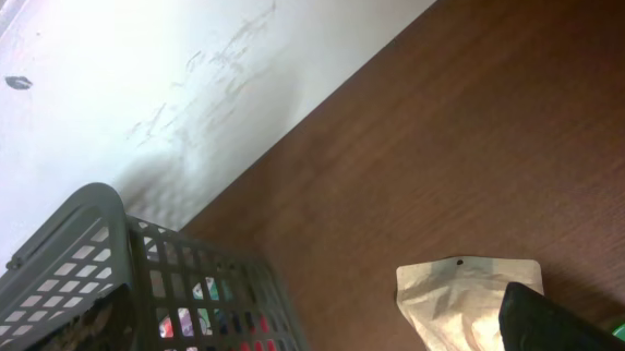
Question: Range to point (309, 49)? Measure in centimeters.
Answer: 48.8 centimeters

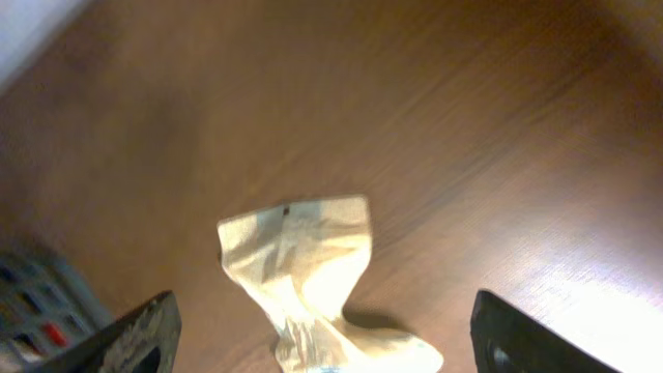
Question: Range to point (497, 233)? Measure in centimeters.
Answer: 31.7 centimeters

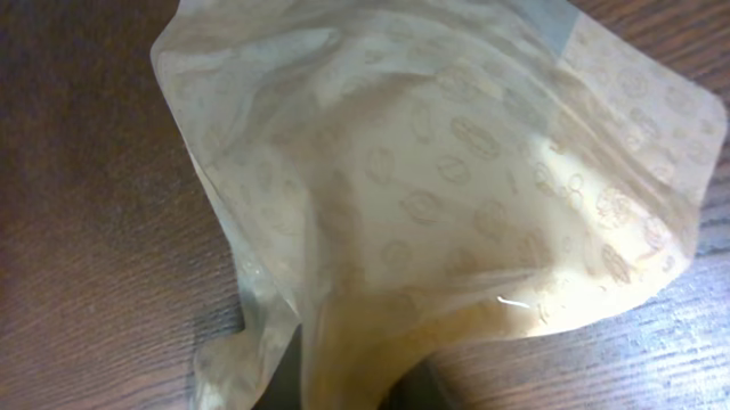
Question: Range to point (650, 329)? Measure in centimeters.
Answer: 10.1 centimeters

